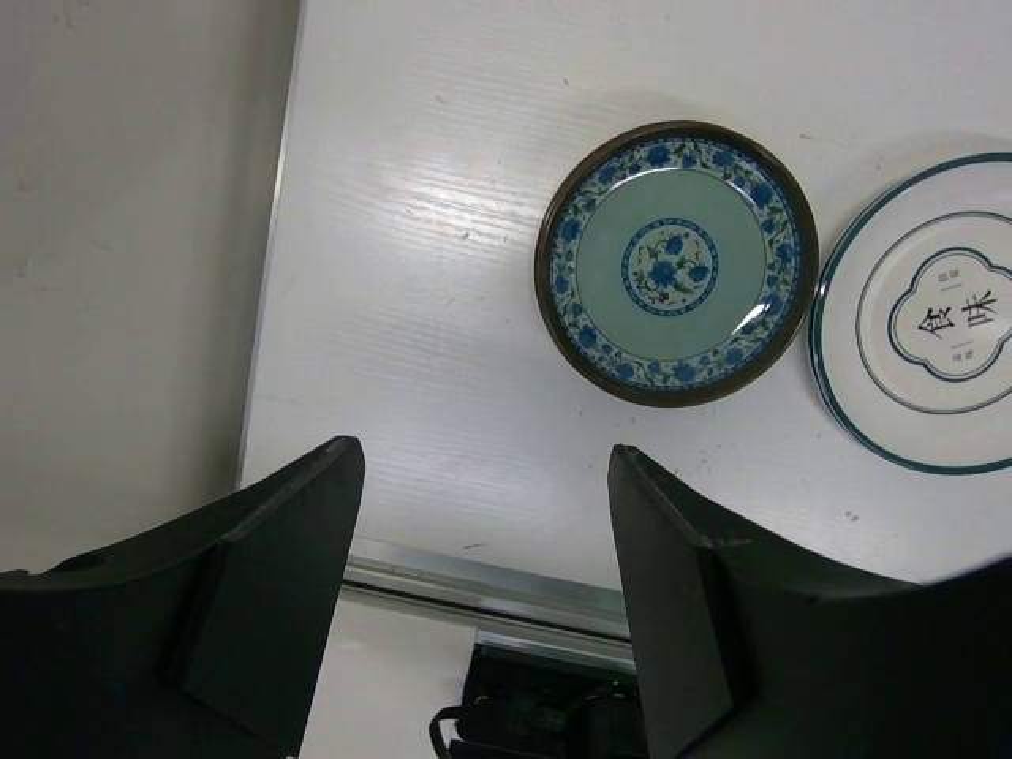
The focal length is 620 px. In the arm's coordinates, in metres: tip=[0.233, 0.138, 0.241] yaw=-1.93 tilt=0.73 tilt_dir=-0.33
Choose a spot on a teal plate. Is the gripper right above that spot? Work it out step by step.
Teal plate: pixel (675, 261)
Going straight down, the gripper lands at: (507, 353)
Gap right in the image ≈ 0.093 m
Gap up in the image ≈ 0.054 m
Image right, in the arm's axes = (cos(yaw), sin(yaw)) = (cos(-1.93), sin(-1.93)) = (-0.352, -0.936)
Image up, in the arm's axes = (-sin(yaw), cos(yaw)) = (0.936, -0.352)
Move = gap right · image right + gap up · image up = 0.093 · (-0.352, -0.936) + 0.054 · (0.936, -0.352) = (0.018, -0.106) m
New position = tip + move = (0.233, 0.138) + (0.018, -0.106) = (0.251, 0.032) m
Length of the move = √(0.018² + (-0.106)²) = 0.108 m
Lined up (within 0.02 m)? 0.108 ≥ 0.02, so no
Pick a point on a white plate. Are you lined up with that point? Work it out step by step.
White plate: pixel (911, 317)
Going straight down, the gripper lands at: (507, 353)
Gap right in the image ≈ 0.235 m
Gap up in the image ≈ 0.025 m
Image right, in the arm's axes = (cos(yaw), sin(yaw)) = (cos(-1.93), sin(-1.93)) = (-0.352, -0.936)
Image up, in the arm's axes = (-sin(yaw), cos(yaw)) = (0.936, -0.352)
Move = gap right · image right + gap up · image up = 0.235 · (-0.352, -0.936) + 0.025 · (0.936, -0.352) = (-0.059, -0.229) m
New position = tip + move = (0.233, 0.138) + (-0.059, -0.229) = (0.174, -0.091) m
Length of the move = √((-0.059)² + (-0.229)²) = 0.236 m
Lined up (within 0.02 m)? 0.236 ≥ 0.02, so no
